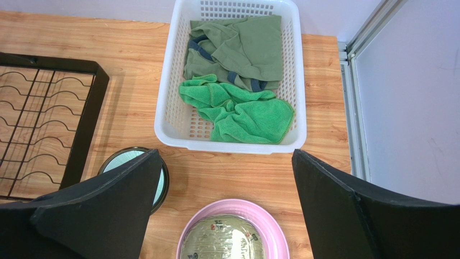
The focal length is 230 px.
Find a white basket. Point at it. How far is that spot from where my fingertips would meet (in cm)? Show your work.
Where the fingertips would meet: pixel (226, 155), depth ≈ 14.9 cm
White basket: pixel (182, 130), depth ≈ 48.3 cm
Forward = object depth − fingertip depth = 48.3 − 14.9 = 33.4 cm
Right of the fingertips ≈ -9.2 cm
Down from the fingertips ≈ -1.3 cm
Distance = √(forward² + right² + down²) = √(33.4² + (-9.2)² + (-1.3)²) = 34.7 cm
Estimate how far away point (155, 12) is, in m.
0.570
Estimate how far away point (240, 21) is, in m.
0.524
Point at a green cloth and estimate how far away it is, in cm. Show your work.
Position in the image: (251, 116)
Opposite edges: (182, 98), (288, 129)
Span in the image = √((288 − 182)² + (129 − 98)²) = 110 px
Physical span ≈ 22.0 cm
Distance = focal length × physical span ÷ span in the image = 230 × 22.0 ÷ 110 = 46.0 cm
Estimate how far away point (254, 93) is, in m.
0.478
